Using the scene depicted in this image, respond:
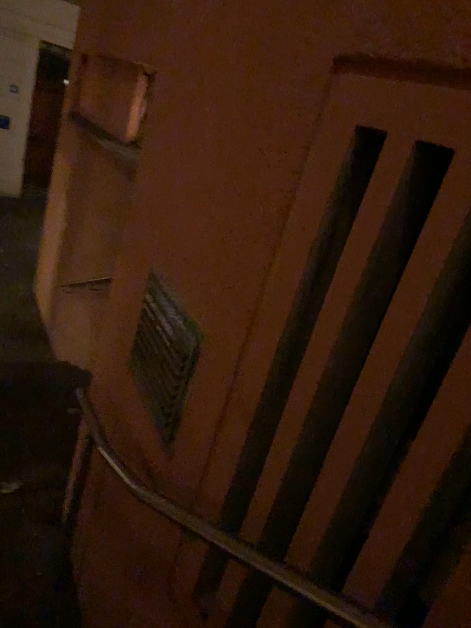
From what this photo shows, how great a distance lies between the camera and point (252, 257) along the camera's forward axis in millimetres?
1141

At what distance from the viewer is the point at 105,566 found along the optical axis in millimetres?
1959

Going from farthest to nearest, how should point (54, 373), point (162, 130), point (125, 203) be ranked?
point (125, 203)
point (54, 373)
point (162, 130)

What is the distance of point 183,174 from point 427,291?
0.99m

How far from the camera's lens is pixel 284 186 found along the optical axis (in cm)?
106

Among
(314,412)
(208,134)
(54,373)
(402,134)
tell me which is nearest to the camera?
(402,134)

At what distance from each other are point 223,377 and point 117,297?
0.95 meters

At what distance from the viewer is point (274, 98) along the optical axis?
3.66 ft

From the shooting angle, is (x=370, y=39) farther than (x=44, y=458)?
No

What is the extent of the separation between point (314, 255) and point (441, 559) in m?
0.59

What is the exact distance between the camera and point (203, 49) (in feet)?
4.99

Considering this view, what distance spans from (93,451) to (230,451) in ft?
4.31

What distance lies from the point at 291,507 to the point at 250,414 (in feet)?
0.69

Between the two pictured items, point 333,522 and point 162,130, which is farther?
point 162,130

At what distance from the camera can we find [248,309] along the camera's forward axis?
3.74 ft

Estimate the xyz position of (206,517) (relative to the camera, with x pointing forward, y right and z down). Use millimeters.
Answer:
(1165, -64, 471)

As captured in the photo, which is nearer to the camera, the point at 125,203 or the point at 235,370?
the point at 235,370

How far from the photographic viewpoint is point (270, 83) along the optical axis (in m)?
1.14

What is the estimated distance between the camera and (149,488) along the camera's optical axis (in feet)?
5.03

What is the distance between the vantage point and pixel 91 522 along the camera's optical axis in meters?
2.12

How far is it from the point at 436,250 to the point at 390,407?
10.6 inches

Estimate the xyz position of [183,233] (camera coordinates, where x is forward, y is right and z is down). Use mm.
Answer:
(1524, -149, -217)

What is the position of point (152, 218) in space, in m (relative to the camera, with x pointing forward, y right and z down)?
(1.83, -0.29, -0.31)
